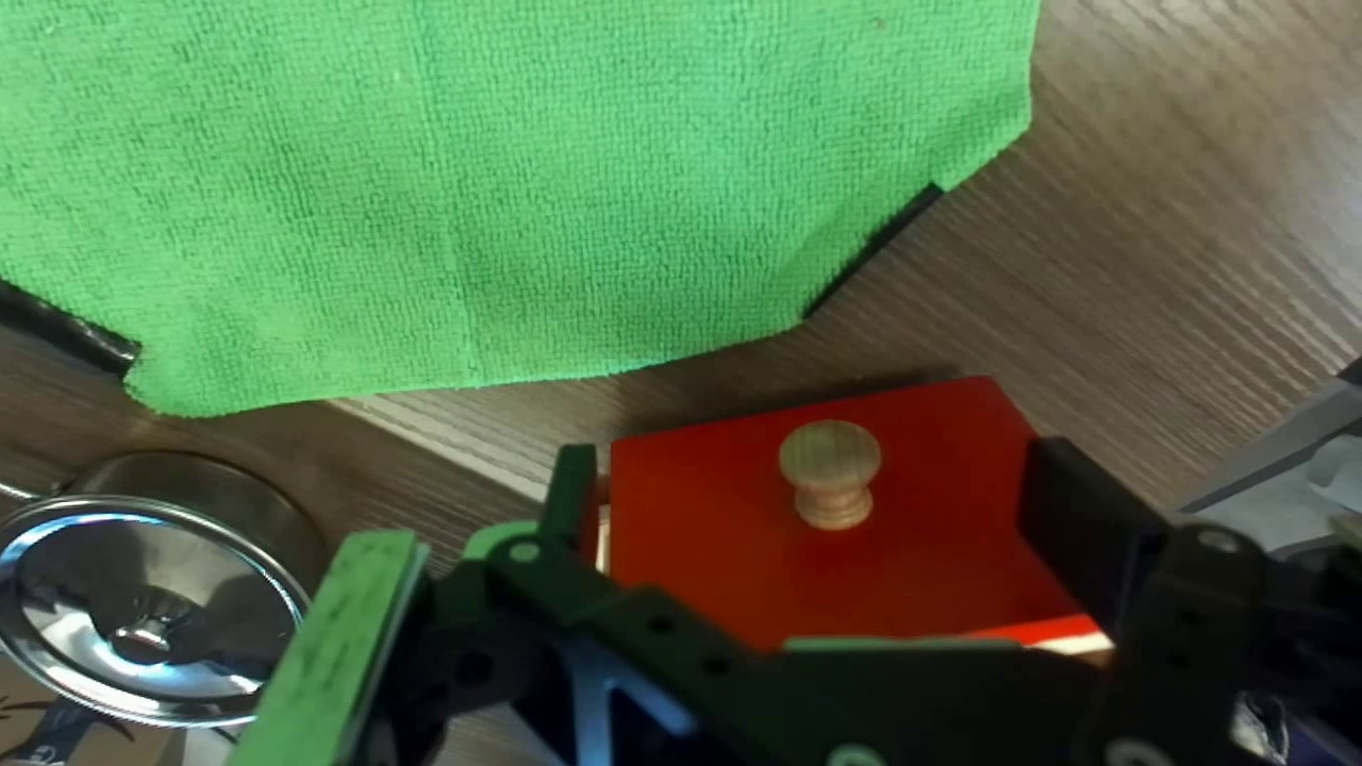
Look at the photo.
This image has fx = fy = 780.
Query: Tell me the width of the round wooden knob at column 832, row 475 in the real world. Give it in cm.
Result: Probably around 2.1 cm.
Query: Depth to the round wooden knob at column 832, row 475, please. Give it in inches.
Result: 6.9 in, roughly.
